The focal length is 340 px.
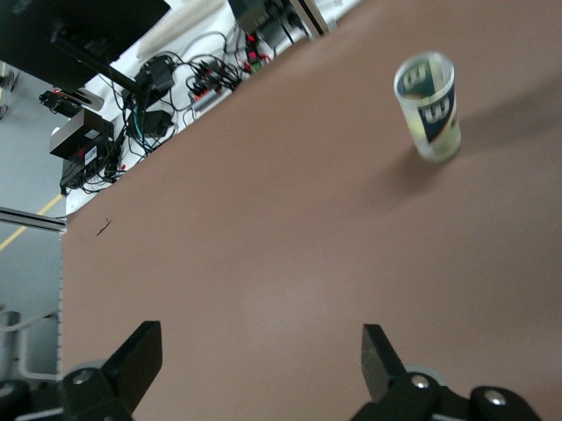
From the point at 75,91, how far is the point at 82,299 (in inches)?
28.52

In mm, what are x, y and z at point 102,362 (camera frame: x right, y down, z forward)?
(-528, 433, 983)

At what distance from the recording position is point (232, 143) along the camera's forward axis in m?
0.923

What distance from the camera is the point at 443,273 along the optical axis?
1.881 feet

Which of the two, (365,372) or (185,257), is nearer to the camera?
(365,372)

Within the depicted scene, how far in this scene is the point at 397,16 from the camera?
0.748 meters

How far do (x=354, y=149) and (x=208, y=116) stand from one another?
491 millimetres

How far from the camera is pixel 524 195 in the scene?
0.539 m

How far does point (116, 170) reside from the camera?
3.904 feet

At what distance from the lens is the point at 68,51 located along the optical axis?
3.308 feet

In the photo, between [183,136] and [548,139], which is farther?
[183,136]

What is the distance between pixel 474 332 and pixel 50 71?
53.30 inches

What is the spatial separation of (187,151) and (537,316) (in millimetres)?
906

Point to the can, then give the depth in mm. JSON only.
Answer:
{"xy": [428, 104], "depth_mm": 449}

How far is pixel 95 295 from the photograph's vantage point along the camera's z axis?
108.2 centimetres

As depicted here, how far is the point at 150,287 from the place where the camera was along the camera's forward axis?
3.124 ft

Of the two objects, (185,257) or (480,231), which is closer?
(480,231)

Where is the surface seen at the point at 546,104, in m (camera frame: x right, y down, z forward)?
(0.433, -0.181, 0.556)
